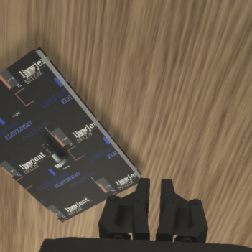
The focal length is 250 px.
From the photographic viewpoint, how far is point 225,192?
34.4 centimetres

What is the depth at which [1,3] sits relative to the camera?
26.5 cm

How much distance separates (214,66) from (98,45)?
5.05 inches

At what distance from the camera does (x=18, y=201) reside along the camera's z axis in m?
0.379

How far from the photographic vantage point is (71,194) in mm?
345

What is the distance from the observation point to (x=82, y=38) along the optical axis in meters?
0.271

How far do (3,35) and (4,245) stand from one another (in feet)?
1.047

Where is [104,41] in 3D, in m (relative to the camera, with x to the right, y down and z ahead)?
(-0.021, -0.088, 0.270)

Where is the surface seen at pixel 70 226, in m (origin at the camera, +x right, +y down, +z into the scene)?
(-0.082, 0.152, 0.394)

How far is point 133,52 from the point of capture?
272 mm

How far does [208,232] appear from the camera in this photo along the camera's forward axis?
14.96 inches

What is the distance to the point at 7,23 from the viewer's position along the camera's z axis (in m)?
0.273

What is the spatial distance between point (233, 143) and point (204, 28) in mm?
148

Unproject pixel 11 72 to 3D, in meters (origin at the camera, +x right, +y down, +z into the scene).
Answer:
(-0.116, -0.055, 0.278)

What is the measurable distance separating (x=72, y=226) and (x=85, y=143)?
0.525 ft

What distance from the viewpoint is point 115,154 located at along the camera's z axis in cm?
31.2
